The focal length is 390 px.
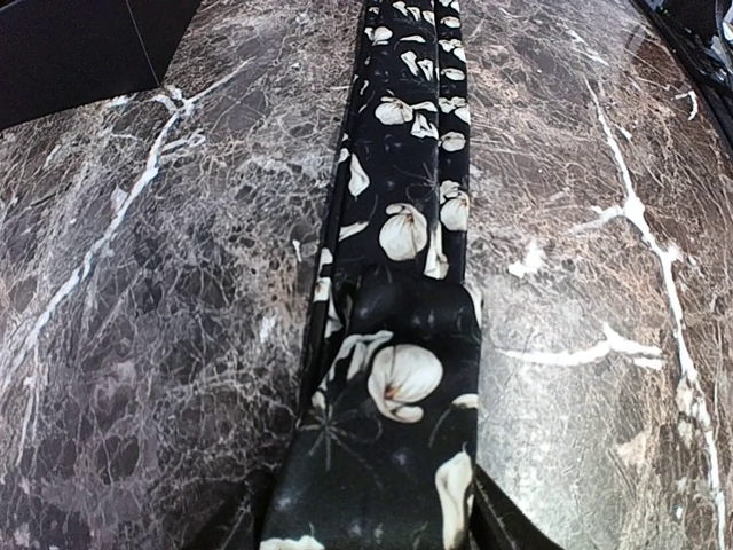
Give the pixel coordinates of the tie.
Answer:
(401, 229)

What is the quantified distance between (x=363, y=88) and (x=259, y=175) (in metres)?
0.06

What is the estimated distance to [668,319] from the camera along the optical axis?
4.90 inches

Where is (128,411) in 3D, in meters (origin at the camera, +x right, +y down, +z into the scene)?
(-0.074, 0.044, 0.108)

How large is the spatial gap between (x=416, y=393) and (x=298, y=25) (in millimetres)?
216

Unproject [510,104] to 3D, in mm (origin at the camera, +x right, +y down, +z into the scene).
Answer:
(76, -85, 172)

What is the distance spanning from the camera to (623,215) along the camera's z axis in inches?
5.72

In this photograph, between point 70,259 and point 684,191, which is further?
point 684,191

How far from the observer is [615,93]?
0.612 feet

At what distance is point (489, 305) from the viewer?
0.13 metres

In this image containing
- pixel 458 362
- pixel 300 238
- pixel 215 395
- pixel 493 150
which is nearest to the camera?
pixel 458 362

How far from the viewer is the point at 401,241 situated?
0.421 ft

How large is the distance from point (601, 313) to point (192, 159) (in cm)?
17.4

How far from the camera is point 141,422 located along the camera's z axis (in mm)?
107

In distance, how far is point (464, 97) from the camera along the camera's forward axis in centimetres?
16.6

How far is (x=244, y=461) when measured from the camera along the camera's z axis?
0.10 meters

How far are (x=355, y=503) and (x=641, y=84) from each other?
0.29m

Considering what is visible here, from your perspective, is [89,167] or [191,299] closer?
[191,299]
